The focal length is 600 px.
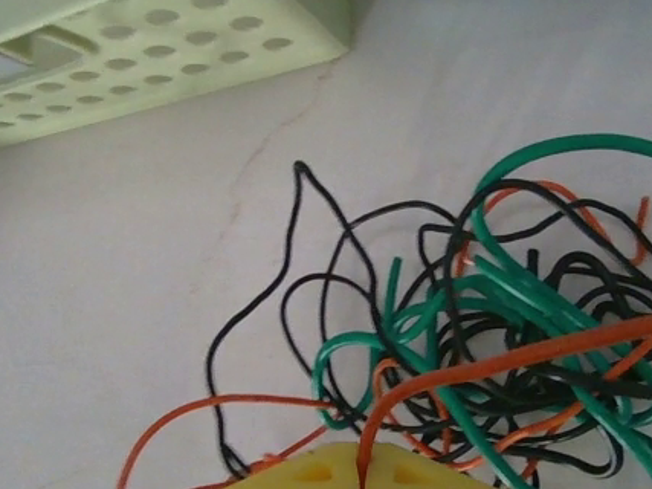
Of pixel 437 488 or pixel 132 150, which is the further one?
pixel 132 150

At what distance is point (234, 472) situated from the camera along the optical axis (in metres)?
0.19

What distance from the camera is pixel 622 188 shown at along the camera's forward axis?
0.488 ft

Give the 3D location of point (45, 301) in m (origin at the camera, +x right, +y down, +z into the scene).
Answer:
(-0.110, 0.023, 0.239)

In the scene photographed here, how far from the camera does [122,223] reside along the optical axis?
0.22 meters

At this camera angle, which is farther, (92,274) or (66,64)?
(92,274)

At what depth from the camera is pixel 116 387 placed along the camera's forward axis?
218 mm

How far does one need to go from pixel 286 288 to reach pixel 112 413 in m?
0.08

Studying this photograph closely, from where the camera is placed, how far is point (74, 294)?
9.13 inches

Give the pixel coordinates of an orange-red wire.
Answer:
[590,344]

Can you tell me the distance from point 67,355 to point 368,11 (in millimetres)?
165

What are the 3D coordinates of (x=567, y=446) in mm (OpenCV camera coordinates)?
(62, 52, 148)

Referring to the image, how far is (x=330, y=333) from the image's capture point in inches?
7.17

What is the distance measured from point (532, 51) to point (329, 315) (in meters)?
0.10

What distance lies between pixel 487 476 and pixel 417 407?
25 mm

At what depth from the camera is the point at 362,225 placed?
0.18 metres

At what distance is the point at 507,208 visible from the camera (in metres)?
0.16

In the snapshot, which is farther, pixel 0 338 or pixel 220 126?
pixel 0 338
